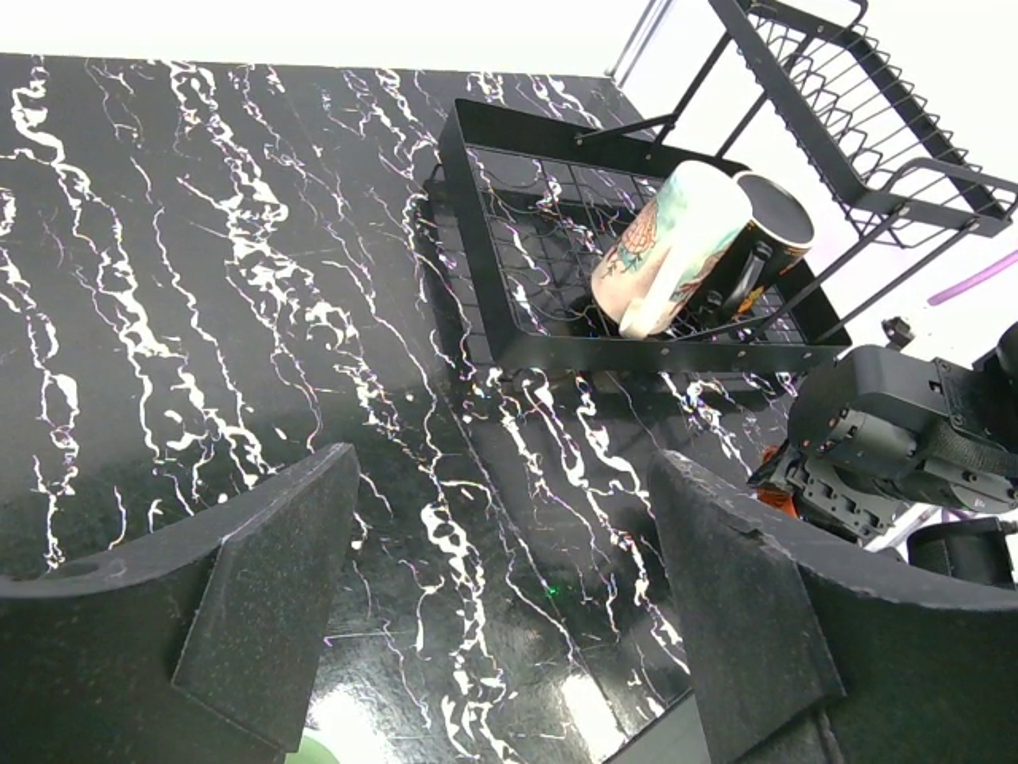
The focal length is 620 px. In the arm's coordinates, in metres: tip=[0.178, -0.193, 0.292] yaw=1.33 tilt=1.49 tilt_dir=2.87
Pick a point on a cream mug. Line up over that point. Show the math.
Cream mug: pixel (679, 234)
Where the gripper would land: (327, 677)
Gap right in the image ~ 0.208 m
Gap up in the image ~ 0.331 m
Image right, in the arm's axes = (cos(yaw), sin(yaw)) = (cos(1.33), sin(1.33)) = (0.238, 0.971)
Image up, in the arm's axes = (-sin(yaw), cos(yaw)) = (-0.971, 0.238)
Move = gap right * image right + gap up * image up = 0.208 * (0.238, 0.971) + 0.331 * (-0.971, 0.238) = (-0.272, 0.281) m
Target = tip + move = (0.178, -0.193) + (-0.272, 0.281) = (-0.094, 0.088) m
Distance to move = sqrt((-0.272)**2 + 0.281**2) = 0.391 m
Lined up before moving (within 0.02 m)? 0.391 >= 0.02, so no
